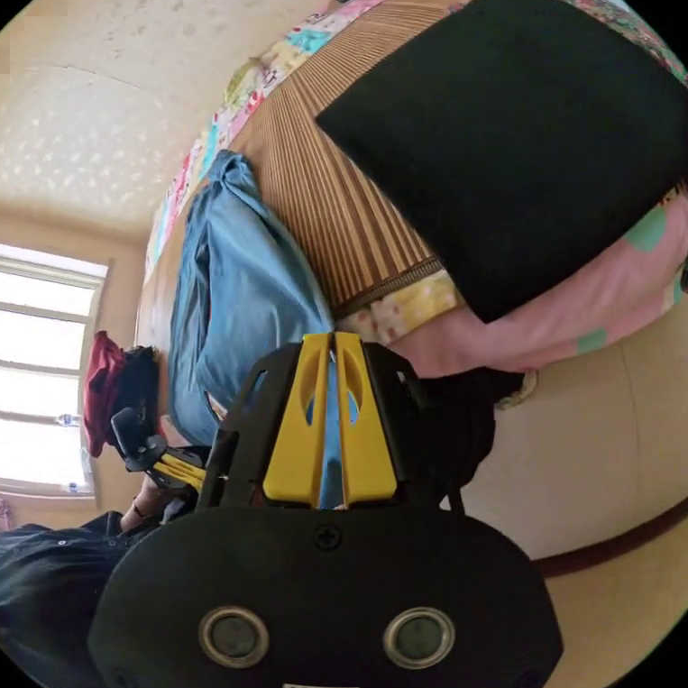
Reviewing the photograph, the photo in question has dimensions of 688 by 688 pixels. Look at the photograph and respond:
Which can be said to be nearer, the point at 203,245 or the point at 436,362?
the point at 436,362

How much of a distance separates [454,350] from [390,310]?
0.266 feet

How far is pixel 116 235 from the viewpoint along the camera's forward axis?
5.828 feet

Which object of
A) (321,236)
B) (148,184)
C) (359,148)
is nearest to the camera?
(359,148)

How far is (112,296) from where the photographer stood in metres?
1.730

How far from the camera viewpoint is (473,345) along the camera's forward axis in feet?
0.792

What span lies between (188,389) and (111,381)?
0.430 meters

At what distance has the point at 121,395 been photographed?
27.37 inches

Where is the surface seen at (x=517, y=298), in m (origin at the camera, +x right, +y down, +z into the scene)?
(0.147, -0.037, 0.187)

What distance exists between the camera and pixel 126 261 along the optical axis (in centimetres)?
185.0

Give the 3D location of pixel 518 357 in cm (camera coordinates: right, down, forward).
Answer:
(18.8, 1.5, 24.0)

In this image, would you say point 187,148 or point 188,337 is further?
point 187,148

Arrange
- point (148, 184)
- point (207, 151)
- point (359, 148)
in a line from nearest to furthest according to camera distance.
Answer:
point (359, 148)
point (207, 151)
point (148, 184)

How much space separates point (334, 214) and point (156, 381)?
0.949 meters

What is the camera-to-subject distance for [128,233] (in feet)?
6.054

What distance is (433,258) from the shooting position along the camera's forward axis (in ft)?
0.842

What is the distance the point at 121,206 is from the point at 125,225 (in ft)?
0.809

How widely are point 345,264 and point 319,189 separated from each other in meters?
0.168

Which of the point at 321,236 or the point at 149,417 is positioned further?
the point at 149,417

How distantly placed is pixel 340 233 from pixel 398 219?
0.089 metres

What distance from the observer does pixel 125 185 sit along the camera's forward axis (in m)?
1.399

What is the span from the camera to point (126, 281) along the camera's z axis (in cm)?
183.9

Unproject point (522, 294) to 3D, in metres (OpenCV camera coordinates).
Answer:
(0.151, -0.041, 0.184)
